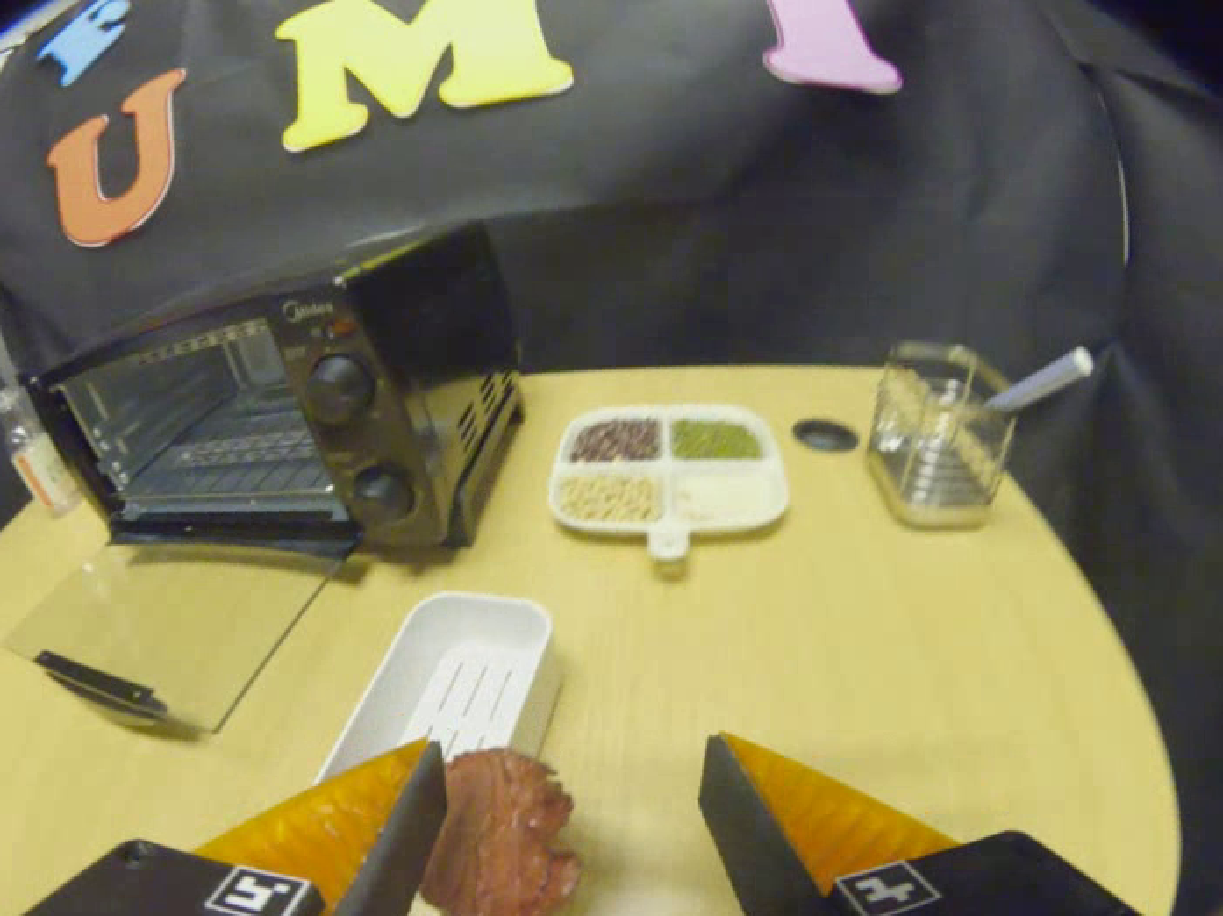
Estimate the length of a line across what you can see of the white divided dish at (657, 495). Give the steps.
Real span: about 16.5 cm
Edges: (547, 486), (784, 479)
Span in pixels = sqrt((784 - 547)^2 + (486 - 479)^2) = 237 px
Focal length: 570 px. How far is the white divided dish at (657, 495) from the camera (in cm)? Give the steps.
Depth = focal length * real span / span in pixels = 570 * 16.5 / 237 = 39.7 cm
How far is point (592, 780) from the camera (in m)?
0.228
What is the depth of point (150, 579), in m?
0.385
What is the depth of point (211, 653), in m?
0.311
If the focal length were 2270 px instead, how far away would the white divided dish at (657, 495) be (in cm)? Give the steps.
Depth = focal length * real span / span in pixels = 2270 * 16.5 / 237 = 158.0 cm
